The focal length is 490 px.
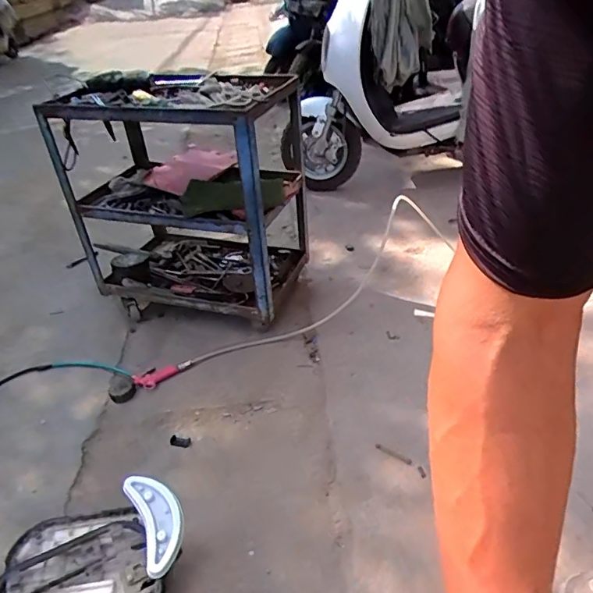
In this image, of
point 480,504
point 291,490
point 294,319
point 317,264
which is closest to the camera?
point 480,504

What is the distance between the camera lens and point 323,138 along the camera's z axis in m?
2.08

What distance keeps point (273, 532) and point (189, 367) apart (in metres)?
0.54

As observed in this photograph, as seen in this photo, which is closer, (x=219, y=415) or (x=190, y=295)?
(x=219, y=415)

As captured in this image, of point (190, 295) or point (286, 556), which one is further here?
point (190, 295)

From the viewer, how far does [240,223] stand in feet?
4.18

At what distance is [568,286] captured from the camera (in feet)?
0.81

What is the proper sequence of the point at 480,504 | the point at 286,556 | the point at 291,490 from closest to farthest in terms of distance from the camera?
the point at 480,504 < the point at 286,556 < the point at 291,490

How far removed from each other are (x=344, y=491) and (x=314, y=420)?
0.21 meters

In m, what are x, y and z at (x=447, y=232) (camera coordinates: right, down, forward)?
(0.569, -0.240, 1.845)

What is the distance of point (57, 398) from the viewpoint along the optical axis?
4.300ft

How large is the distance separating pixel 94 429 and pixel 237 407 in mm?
367

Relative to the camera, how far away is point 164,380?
135.8 cm

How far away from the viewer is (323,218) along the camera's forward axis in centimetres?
204.6

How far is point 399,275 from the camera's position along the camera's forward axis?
1684mm

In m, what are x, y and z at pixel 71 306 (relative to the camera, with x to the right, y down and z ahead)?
(-0.740, 0.032, 1.610)

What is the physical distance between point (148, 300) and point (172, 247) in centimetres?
23.0

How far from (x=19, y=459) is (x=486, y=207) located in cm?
127.5

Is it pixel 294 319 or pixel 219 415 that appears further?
pixel 294 319

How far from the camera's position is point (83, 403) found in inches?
51.54

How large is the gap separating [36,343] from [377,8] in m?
1.62

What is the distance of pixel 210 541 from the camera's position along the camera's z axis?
3.293 feet

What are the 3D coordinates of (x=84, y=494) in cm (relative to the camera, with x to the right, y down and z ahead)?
(-48.4, 45.1, 111.8)
